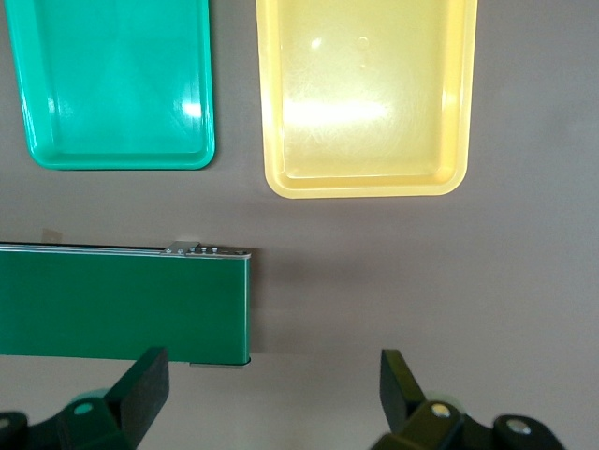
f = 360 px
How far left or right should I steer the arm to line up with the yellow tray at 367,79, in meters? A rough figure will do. right by 0.10
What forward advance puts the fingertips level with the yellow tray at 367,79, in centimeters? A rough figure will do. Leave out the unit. 34
